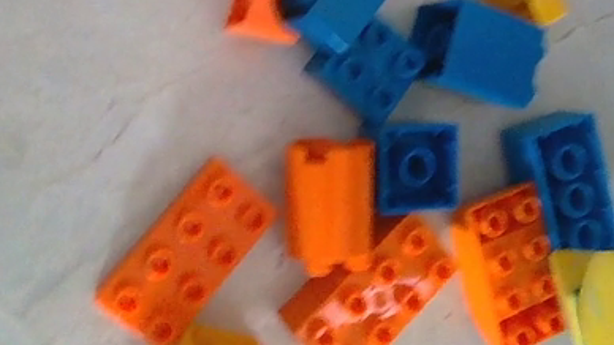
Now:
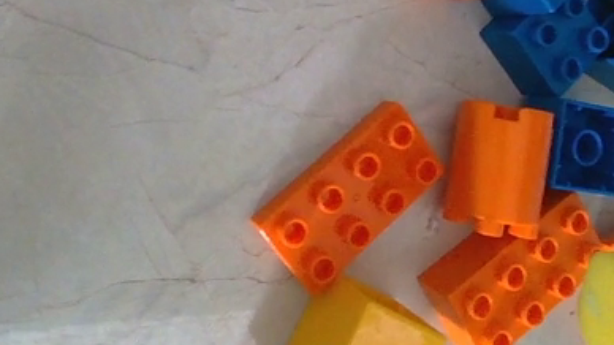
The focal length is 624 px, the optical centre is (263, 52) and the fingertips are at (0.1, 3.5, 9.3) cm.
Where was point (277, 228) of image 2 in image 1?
[113, 300]
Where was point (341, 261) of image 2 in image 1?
[180, 319]
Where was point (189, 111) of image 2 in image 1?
[13, 205]
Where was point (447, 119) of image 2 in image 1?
[279, 160]
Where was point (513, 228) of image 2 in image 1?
[344, 263]
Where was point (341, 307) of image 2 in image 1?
out of view
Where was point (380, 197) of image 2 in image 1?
[210, 252]
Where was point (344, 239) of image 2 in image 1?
[180, 298]
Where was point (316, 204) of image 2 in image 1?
[149, 270]
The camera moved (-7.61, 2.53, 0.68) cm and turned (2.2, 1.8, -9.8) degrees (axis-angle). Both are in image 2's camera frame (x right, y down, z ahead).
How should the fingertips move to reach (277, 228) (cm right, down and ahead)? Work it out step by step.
Same point in image 1: (113, 300)
Lens distortion: small
With the camera's turn undone = (113, 300) rotated by (-2.2, -1.8, 9.8) degrees = (46, 299)
Parallax in x = 46 − 277 = -231 px
Pixels from centre = 46 − 263 = -217 px
Depth = (focal length × move right − pixels from centre × move ahead) ÷ parallax = (624 × (-7.61) − (-217) × 0.68) ÷ (-231) = (-4748.64 − (-147.56)) ÷ (-231) = -4601.08 ÷ (-231) = 19.9 cm
Right of the camera = (x − centre x) × depth ÷ focal length = (277 − 263) × 19.9 ÷ 624 = 0.4 cm
Down from the camera = (y − centre y) × depth ÷ focal length = (228 − 52) × 19.9 ÷ 624 = 5.6 cm
From the fingertips = (right, down, depth) − fingertips = (0.4, 5.6, 19.9) − (0.1, 3.5, 9.3) = (0.3, 2.1, 10.6) cm
Is that point where the fingertips would close? no
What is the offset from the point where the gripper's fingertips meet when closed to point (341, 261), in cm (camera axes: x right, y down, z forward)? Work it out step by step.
Same point in image 1: (180, 319)
Lens distortion: small
With the camera's turn undone = (180, 319) rotated by (-2.2, -1.8, 9.8) degrees = (111, 329)
Parallax in x = 111 − 341 = -230 px
Pixels from centre = 111 − 263 = -152 px
Depth = (focal length × move right − pixels from centre × move ahead) ÷ parallax = (624 × (-7.61) − (-152) × 0.68) ÷ (-230) = (-4748.64 − (-103.36)) ÷ (-230) = -4645.28 ÷ (-230) = 20.2 cm
Right of the camera = (x − centre x) × depth ÷ focal length = (341 − 263) × 20.2 ÷ 624 = 2.5 cm
Down from the camera = (y − centre y) × depth ÷ focal length = (261 − 52) × 20.2 ÷ 624 = 6.8 cm
From the fingertips = (right, down, depth) − fingertips = (2.5, 6.8, 20.2) − (0.1, 3.5, 9.3) = (2.4, 3.3, 10.9) cm
Is that point where the fingertips would close? no
